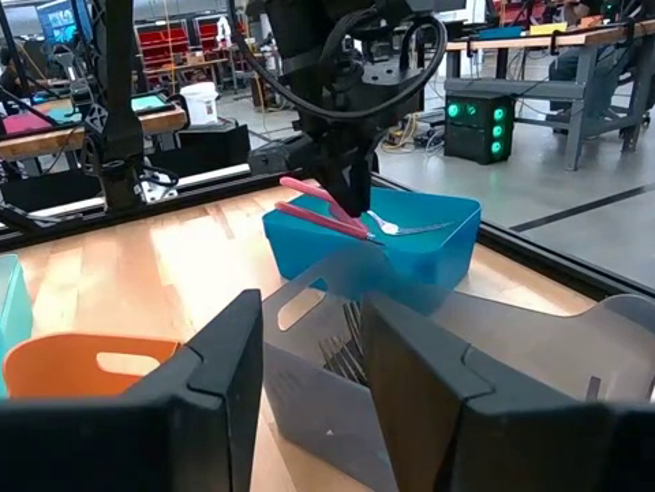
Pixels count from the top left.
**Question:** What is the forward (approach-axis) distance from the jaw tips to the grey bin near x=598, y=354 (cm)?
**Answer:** Estimated 11.6 cm.

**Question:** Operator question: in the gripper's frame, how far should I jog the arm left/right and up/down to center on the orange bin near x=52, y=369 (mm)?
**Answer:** Go 152 mm to the left and 123 mm down.

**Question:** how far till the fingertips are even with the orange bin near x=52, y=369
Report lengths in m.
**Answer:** 0.146 m forward.

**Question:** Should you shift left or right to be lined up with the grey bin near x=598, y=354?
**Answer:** For the grey bin near x=598, y=354, it's right.

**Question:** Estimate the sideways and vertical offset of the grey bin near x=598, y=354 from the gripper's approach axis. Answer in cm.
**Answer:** To center the grey bin near x=598, y=354 on the tool axis, the gripper moves 17.7 cm to the right and 9.1 cm down.

